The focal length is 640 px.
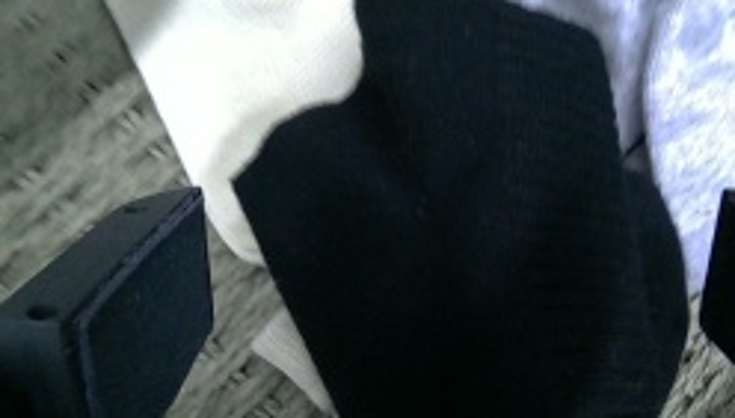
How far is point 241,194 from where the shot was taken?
0.466 feet

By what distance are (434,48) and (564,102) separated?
2.5 centimetres

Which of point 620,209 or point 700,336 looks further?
point 700,336

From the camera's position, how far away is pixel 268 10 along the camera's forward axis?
154 millimetres

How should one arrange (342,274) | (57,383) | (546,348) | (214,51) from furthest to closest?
1. (214,51)
2. (342,274)
3. (546,348)
4. (57,383)

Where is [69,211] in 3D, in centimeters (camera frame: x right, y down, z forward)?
(-7.0, 0.1, 15.7)

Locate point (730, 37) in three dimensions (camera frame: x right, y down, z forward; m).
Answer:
(0.082, -0.039, 0.139)

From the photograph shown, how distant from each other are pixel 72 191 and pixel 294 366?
6.7 cm

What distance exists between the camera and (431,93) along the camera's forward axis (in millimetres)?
111

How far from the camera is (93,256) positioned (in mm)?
83

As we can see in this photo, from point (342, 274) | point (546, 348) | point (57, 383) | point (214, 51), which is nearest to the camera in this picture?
point (57, 383)

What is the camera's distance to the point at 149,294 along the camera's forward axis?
86 millimetres

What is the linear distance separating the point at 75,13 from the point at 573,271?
0.418 feet

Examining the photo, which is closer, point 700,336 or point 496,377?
point 496,377

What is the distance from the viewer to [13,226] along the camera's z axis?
0.156 m

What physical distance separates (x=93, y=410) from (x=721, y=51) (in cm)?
14.1

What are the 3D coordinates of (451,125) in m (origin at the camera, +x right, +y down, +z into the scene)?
(0.015, -0.014, 0.110)

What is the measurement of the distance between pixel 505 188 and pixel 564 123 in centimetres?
1.7

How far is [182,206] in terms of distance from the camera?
0.099 meters

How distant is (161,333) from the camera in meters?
0.090

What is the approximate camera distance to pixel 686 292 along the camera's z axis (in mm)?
142

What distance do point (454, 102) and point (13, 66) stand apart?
107mm

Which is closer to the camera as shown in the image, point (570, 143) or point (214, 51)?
point (570, 143)
